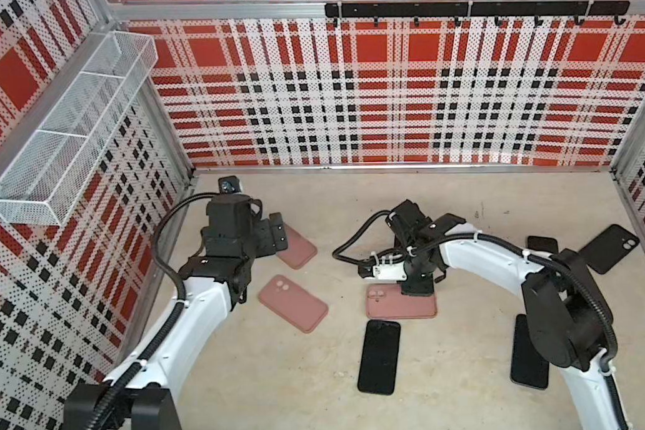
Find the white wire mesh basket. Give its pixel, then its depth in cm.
(51, 173), 71.1 cm
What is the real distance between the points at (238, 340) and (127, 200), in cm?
39.9
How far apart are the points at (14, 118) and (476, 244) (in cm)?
73.0
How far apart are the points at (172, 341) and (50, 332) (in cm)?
44.4
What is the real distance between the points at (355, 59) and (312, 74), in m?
0.109
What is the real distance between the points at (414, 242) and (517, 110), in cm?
58.6
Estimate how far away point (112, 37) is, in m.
0.885
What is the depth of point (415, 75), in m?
1.077
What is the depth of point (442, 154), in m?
1.273
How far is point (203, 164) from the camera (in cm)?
127.2
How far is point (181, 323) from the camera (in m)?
0.517
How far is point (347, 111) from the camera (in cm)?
115.6
